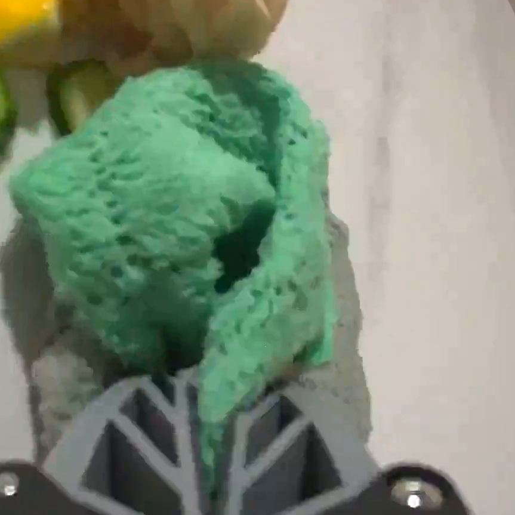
Prompt: For a grab at the centre of this view, which way would the grab be too far relative to the lemon wedge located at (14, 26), right or left?
Response: Right

Prompt: Want the lemon wedge farther from the image centre? Push it from which side, right or left?
Response: Right

